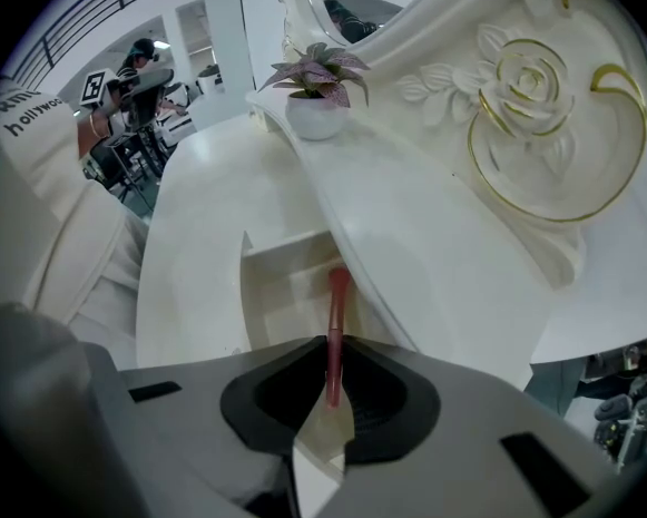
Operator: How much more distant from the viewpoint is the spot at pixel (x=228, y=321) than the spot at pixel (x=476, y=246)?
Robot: 2.8 inches
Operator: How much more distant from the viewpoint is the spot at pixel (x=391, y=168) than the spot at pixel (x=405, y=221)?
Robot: 1.0 inches
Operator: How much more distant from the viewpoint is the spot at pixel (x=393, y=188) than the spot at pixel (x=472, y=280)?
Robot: 1.3 inches
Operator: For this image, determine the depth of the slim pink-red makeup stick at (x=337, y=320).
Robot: 4.4 inches
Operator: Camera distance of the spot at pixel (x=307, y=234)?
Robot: 5.1 inches
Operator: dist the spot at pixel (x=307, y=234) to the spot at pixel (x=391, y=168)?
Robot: 3.6 inches
